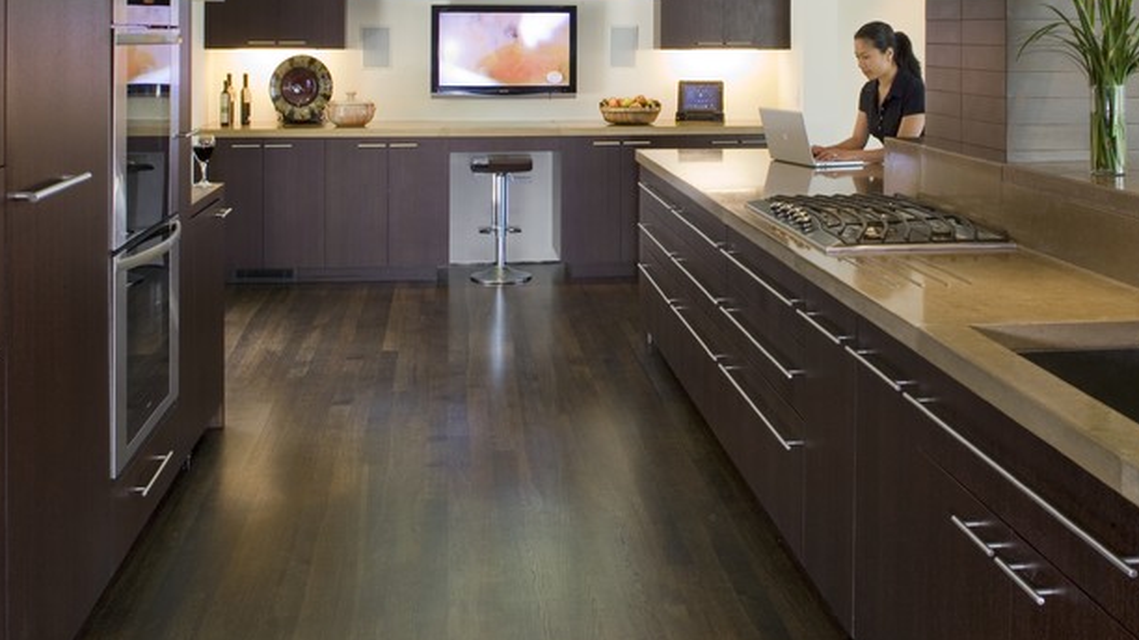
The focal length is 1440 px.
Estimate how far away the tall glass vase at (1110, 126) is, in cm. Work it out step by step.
Opposite edges: (1108, 84), (1108, 177)
Actual size ≈ 24.3 cm
Apparent size = 177 - 84 = 93 px
Distance from the camera = focal length * actual size / apparent size = 1440 * 24.3 / 93 = 376.3 cm
